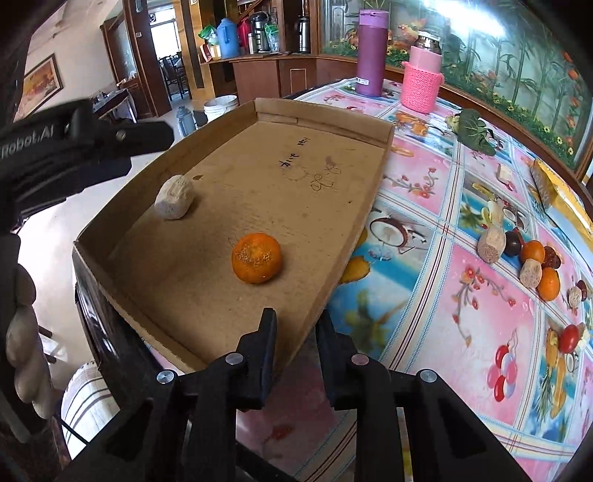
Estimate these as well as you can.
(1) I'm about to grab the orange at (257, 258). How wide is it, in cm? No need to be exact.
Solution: 3 cm.
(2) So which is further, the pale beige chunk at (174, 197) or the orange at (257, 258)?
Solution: The pale beige chunk.
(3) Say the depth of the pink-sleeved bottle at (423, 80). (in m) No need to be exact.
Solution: 0.29 m.
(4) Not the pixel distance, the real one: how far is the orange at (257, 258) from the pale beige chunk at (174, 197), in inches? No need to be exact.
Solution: 4 in.
